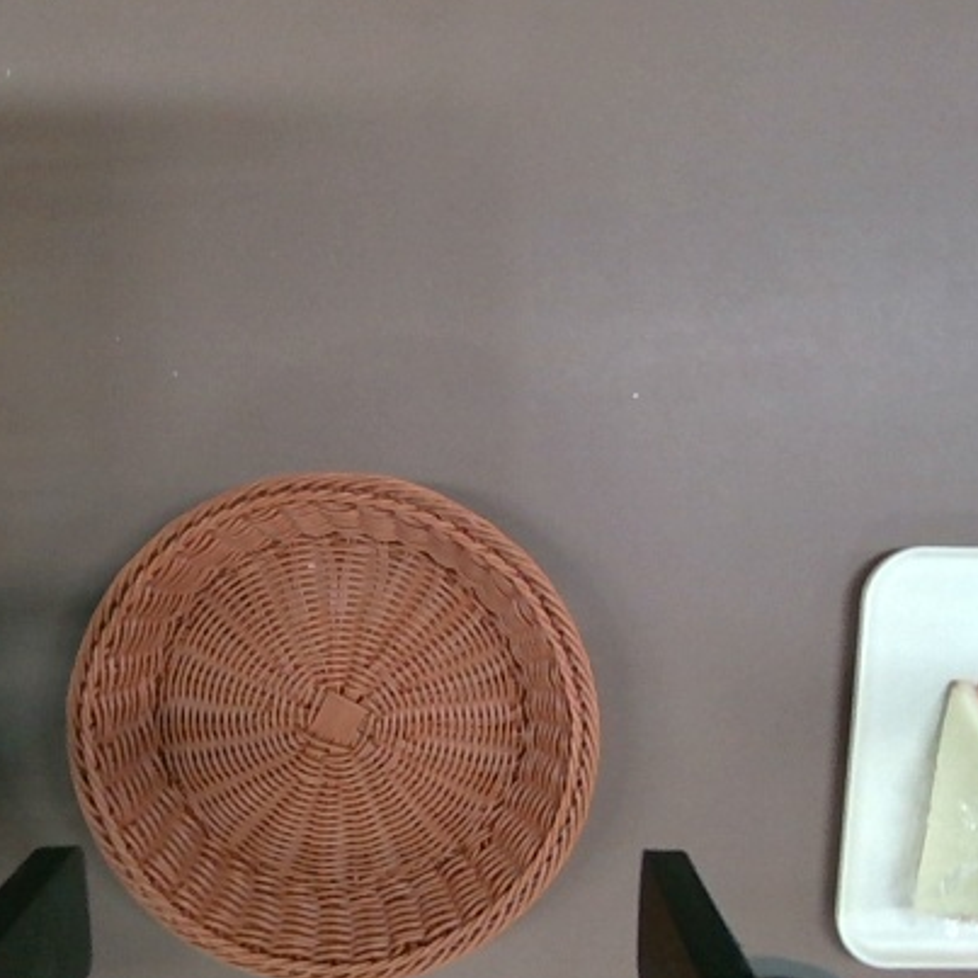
<question>how far sideways is the reddish-brown wicker basket at (333, 726) from the tool tip
Use cm.</question>
<answer>Left 4.9 cm</answer>
<question>Along the gripper's pointing direction, would the reddish-brown wicker basket at (333, 726) lie beyond a 16 cm advance?</question>
<answer>Yes</answer>
